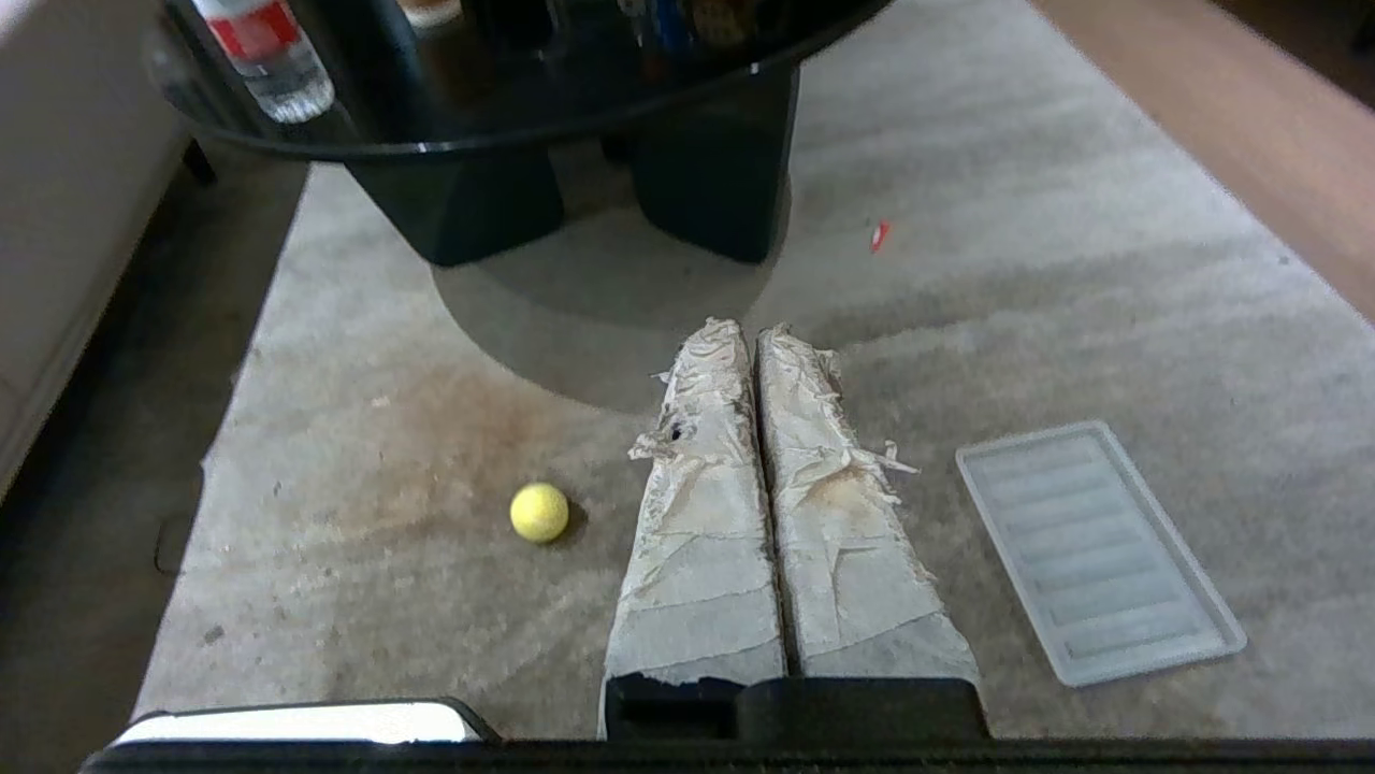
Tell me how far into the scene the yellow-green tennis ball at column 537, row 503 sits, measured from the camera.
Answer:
approx. 31.1 inches
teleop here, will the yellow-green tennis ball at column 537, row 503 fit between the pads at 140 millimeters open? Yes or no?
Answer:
yes
